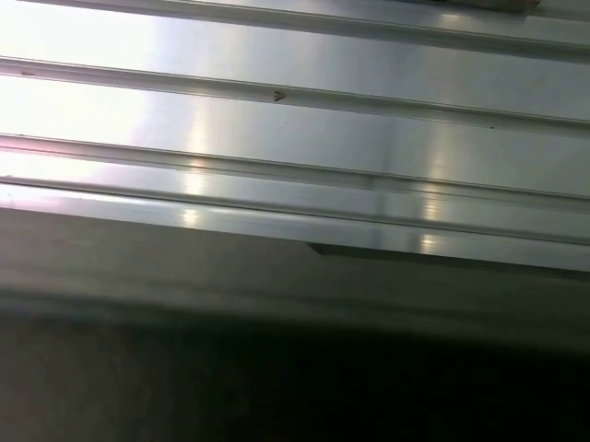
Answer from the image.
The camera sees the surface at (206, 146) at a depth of 7.7 in.
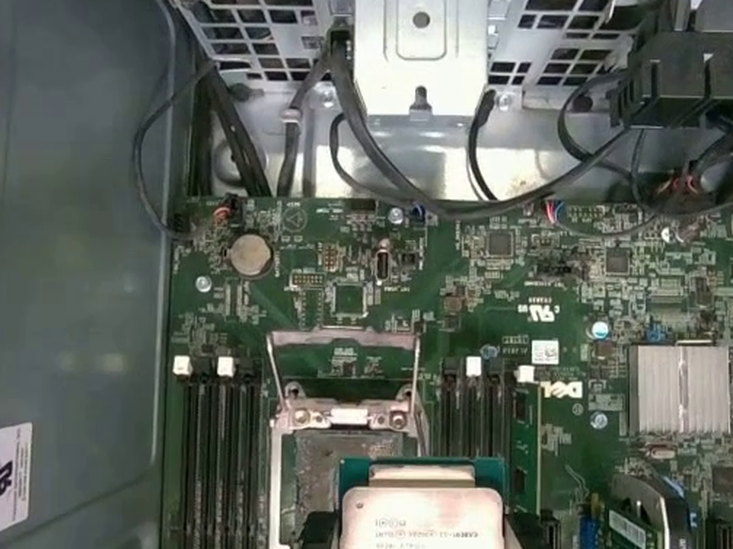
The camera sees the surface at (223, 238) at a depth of 11.5 in.
